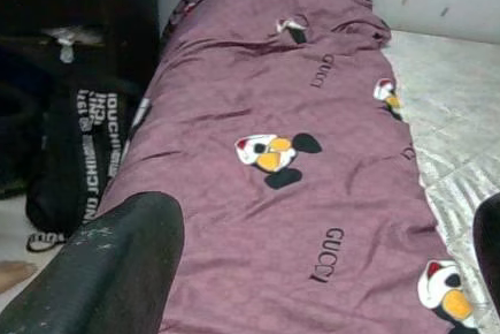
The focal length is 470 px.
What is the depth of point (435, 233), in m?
0.63
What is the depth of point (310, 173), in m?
0.69
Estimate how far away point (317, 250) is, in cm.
56.6
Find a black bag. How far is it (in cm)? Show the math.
Position in the image: (90, 114)
Edge pixels: (53, 245), (100, 80)
Size in the image = sqrt((100 - 53)^2 + (245 - 80)^2) = 172 px
Real size ≈ 38.2 cm
Depth = focal length * real size / size in the image = 470 * 38.2 / 172 = 104.4 cm
